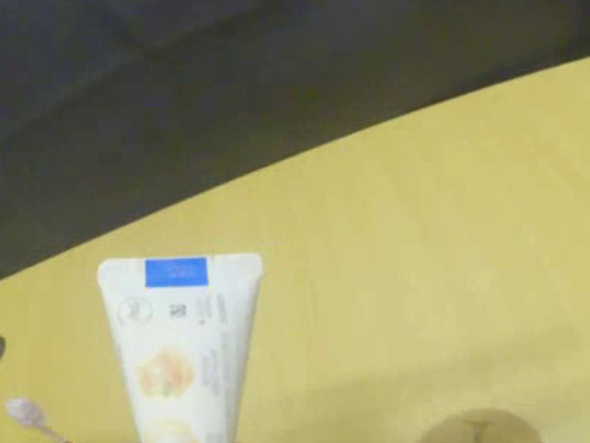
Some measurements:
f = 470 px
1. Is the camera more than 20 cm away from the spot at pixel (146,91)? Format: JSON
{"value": true}
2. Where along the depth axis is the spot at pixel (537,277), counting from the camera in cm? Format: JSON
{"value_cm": 34}
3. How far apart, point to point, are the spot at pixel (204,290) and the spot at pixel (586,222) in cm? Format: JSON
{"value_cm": 38}
